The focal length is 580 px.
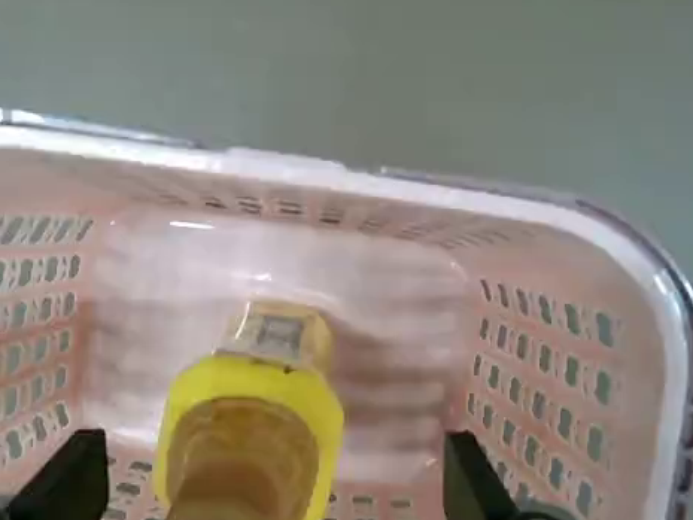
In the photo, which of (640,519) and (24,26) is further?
(24,26)

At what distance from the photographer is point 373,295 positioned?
1.169 ft

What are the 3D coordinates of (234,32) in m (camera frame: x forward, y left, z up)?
(0.349, 0.069, 0.140)

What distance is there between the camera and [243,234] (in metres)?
0.349

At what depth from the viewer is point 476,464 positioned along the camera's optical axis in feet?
0.400

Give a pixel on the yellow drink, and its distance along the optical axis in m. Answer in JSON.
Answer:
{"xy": [249, 446], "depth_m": 0.164}

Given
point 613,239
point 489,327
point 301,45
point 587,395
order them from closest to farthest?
point 613,239
point 587,395
point 489,327
point 301,45

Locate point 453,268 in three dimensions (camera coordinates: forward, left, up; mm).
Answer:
(354, -64, -5)

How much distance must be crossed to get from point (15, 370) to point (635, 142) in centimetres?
38.1

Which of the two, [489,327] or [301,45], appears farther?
[301,45]

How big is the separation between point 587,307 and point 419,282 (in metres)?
0.137

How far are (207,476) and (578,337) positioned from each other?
162 mm

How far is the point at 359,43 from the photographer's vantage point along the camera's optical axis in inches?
13.97

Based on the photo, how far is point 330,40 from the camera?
1.160 feet

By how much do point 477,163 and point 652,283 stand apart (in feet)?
0.613

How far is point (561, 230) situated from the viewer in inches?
7.63

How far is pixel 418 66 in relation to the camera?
0.358 m

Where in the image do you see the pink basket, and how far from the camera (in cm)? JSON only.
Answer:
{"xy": [576, 335], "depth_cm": 24.3}

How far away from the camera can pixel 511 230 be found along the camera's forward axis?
0.696ft
